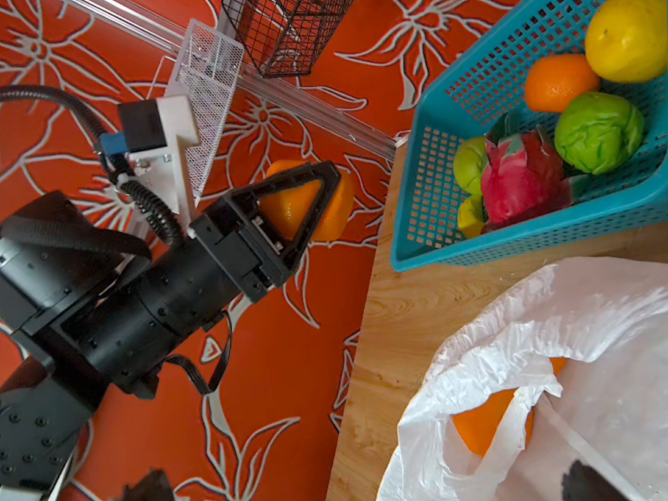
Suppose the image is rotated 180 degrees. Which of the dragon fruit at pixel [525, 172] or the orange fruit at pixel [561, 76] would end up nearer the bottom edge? The orange fruit.
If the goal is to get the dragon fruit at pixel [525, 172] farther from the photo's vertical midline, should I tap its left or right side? Left.
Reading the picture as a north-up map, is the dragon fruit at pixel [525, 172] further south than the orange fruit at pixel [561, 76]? Yes.
